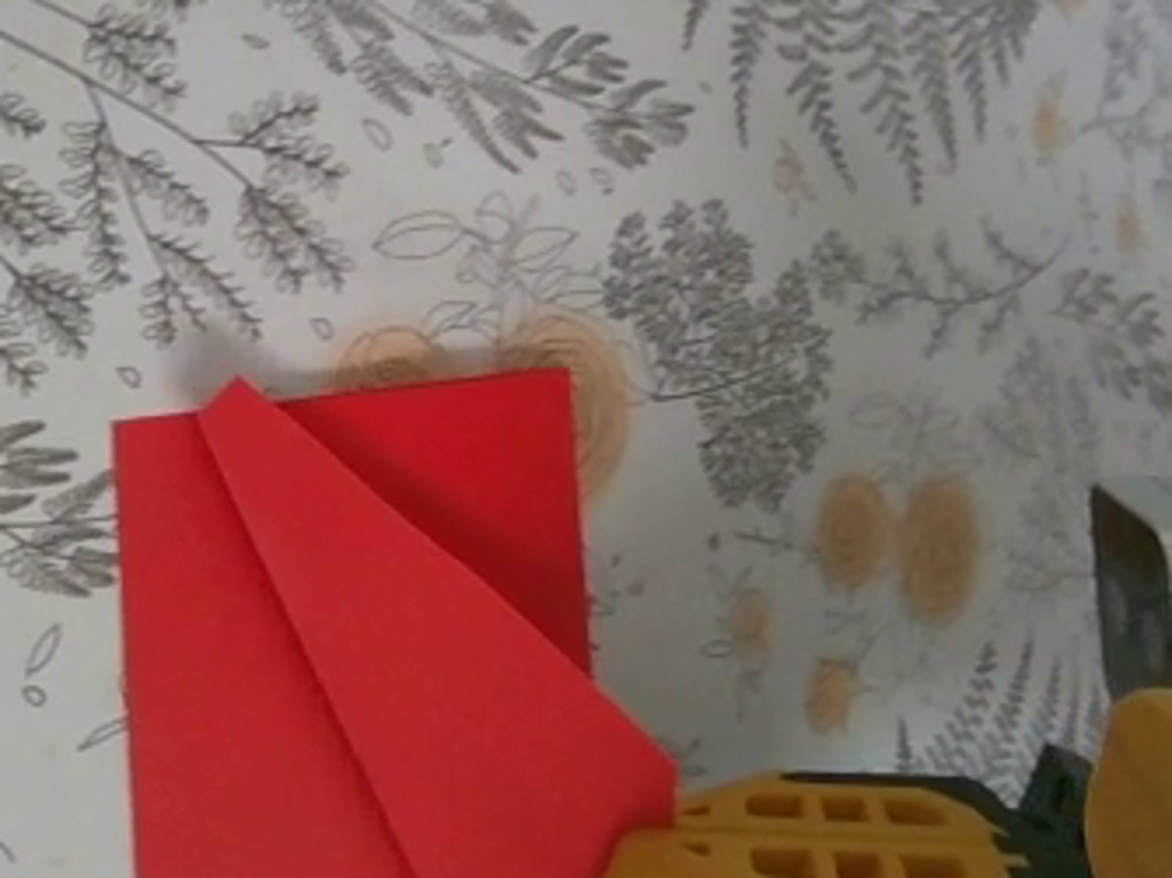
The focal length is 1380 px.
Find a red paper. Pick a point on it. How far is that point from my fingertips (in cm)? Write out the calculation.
Where the fingertips would meet: pixel (443, 768), depth ~ 9.3 cm
Red paper: pixel (386, 778), depth ~ 23.4 cm
Ahead = object depth - fingertip depth = 23.4 - 9.3 = 14.1 cm
Right of the fingertips ~ -0.7 cm
Down from the fingertips ~ 5.4 cm
Distance = sqrt(ahead**2 + right**2 + down**2) = sqrt(14.1**2 + (-0.7)**2 + 5.4**2) = 15.1 cm
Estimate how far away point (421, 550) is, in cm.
22.7
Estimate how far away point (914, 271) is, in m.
0.359
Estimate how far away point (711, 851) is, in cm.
22.8
